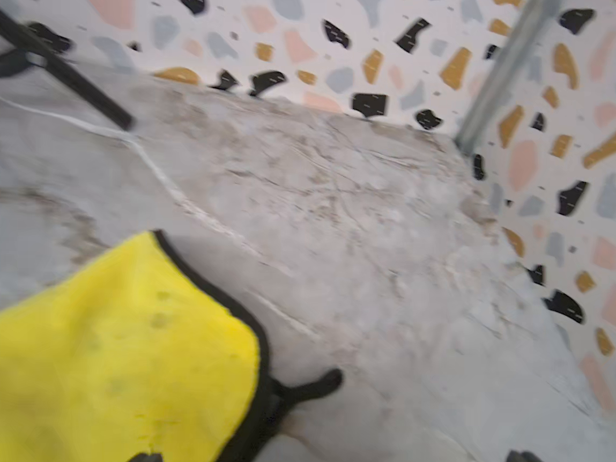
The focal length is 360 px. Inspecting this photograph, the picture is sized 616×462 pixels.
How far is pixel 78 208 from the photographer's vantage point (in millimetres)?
301

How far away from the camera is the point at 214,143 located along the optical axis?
397 mm

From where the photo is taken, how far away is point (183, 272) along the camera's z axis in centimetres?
23.5

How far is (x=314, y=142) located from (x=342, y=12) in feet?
0.51

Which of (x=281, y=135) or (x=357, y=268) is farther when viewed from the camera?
(x=281, y=135)

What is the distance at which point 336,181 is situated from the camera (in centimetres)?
40.2

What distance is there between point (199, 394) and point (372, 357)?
0.13 meters

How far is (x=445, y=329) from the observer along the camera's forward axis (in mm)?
297

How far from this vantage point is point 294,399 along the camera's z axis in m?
0.23

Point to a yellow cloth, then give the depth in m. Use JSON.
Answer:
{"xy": [69, 385], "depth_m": 0.197}

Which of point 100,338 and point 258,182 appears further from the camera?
point 258,182

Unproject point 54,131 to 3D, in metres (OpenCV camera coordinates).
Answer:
(-0.226, -0.082, 0.354)

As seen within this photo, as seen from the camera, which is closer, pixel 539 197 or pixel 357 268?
pixel 357 268

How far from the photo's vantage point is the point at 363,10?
0.46 m

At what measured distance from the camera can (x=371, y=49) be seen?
1.619 feet

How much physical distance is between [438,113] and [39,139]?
49.5 cm

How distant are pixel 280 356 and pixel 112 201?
18.5 centimetres

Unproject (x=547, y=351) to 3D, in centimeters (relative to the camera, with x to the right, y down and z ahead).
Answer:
(22.0, 10.3, 30.5)
